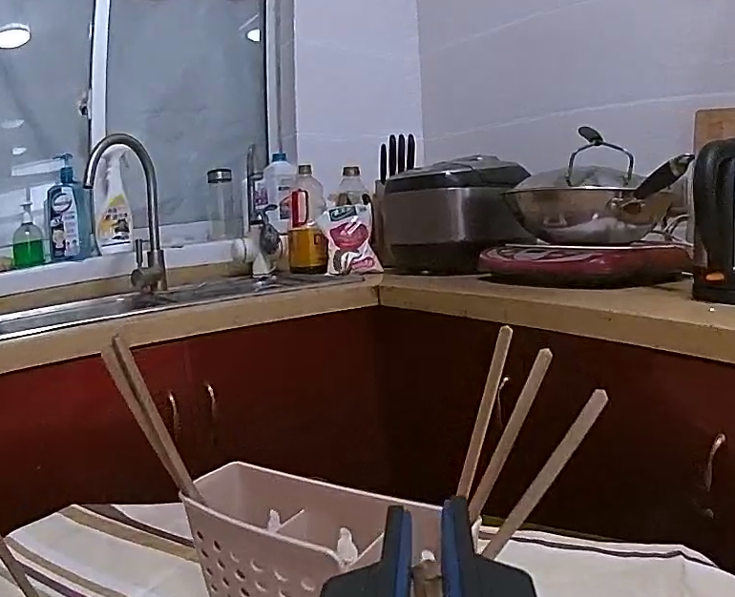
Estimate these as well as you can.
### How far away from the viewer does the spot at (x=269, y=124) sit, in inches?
About 68.4 inches.

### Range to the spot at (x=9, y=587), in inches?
About 17.8 inches.

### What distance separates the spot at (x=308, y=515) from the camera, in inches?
About 14.2 inches.

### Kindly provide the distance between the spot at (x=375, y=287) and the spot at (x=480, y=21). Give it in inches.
About 39.0 inches.

